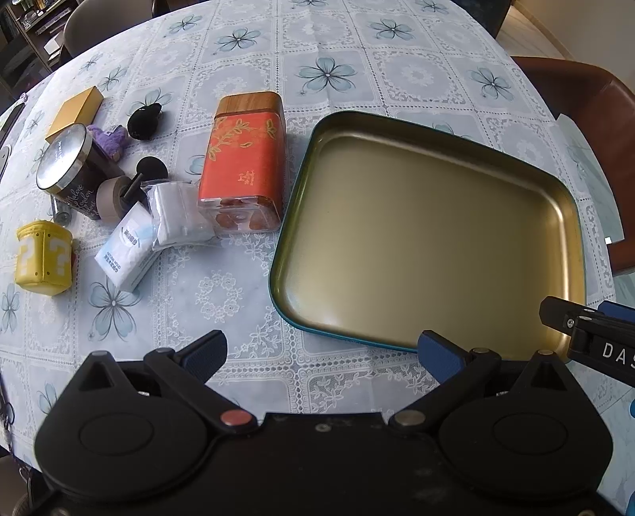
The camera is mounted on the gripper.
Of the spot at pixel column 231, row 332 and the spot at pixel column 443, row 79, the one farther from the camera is the spot at pixel column 443, row 79.
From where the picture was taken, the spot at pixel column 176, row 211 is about 23 centimetres away.
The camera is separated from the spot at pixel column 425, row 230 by 26 centimetres.
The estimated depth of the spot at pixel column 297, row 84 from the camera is 32 centimetres.
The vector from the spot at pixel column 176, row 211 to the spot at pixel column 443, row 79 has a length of 37 centimetres.
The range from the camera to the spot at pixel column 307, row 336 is 24 centimetres.
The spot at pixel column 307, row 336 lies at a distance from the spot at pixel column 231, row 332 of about 6 centimetres.
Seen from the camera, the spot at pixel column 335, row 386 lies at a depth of 23 centimetres.
